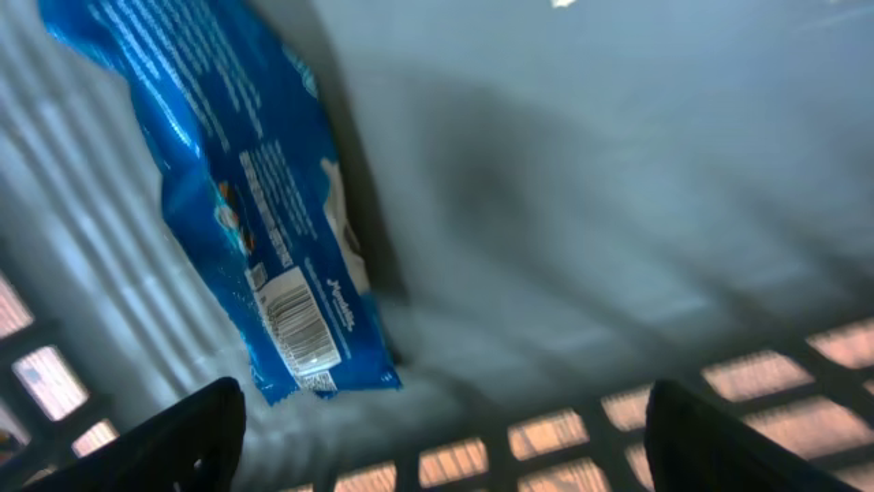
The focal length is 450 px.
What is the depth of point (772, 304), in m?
0.162
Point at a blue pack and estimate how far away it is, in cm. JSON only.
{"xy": [223, 86], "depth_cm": 11.9}
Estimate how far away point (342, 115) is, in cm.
15.5
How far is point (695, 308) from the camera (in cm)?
16.6
